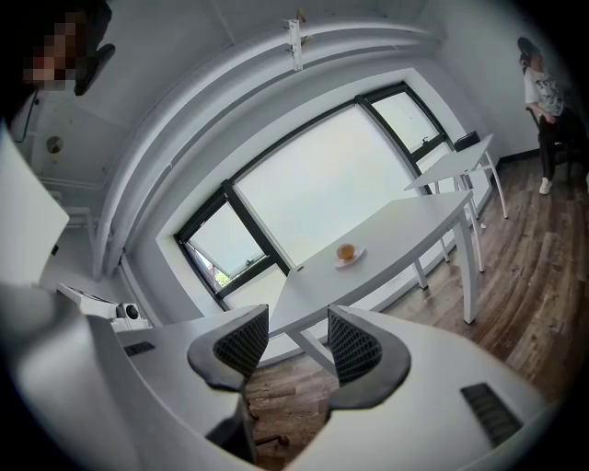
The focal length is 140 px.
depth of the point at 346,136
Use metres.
1.193 m.
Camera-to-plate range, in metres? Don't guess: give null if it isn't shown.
0.539 m.
